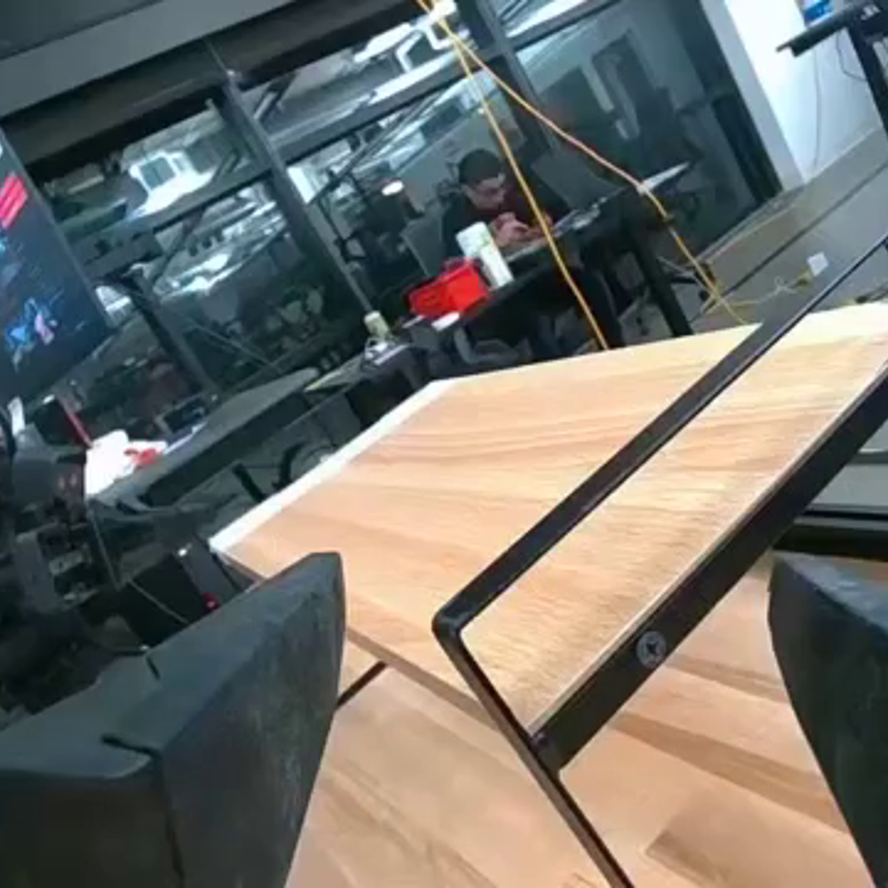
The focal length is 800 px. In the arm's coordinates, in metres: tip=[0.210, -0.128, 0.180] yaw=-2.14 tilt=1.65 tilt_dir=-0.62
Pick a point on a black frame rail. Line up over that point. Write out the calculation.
Black frame rail: pixel (546, 748)
Where the gripper would land: (737, 853)
Error right in the picture: about -0.031 m
Error up in the picture: about 0.051 m
Picture right, in the arm's axes = (cos(yaw), sin(yaw)) = (cos(-2.14), sin(-2.14)) = (-0.539, -0.842)
Picture up, in the arm's axes = (-sin(yaw), cos(yaw)) = (0.842, -0.539)
Move = error right * picture right + error up * picture up = -0.031 * (-0.539, -0.842) + 0.051 * (0.842, -0.539) = (0.060, -0.001) m
Target = tip + move = (0.210, -0.128) + (0.060, -0.001) = (0.270, -0.129) m
Distance to move = sqrt(0.060^2 + (-0.001)^2) = 0.060 m
Already lined up (within 0.02 m)? 0.060 >= 0.02, so no
